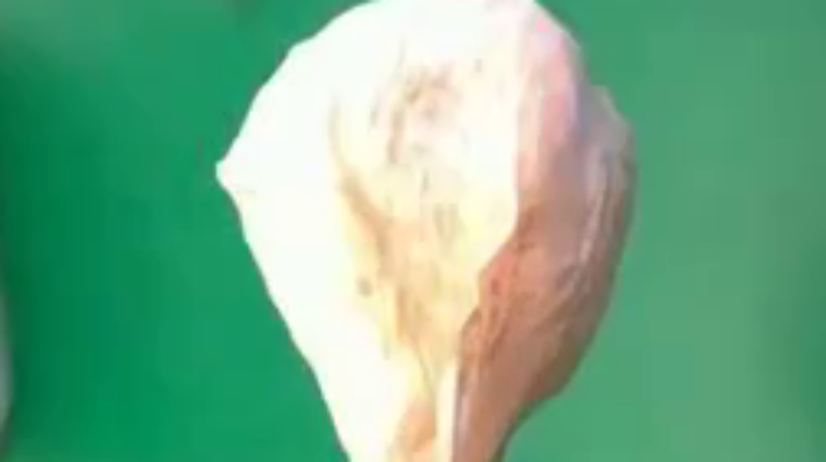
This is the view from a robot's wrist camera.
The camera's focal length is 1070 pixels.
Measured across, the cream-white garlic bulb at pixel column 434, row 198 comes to 4.1 centimetres.
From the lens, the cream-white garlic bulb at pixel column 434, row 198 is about 10.6 centimetres away.
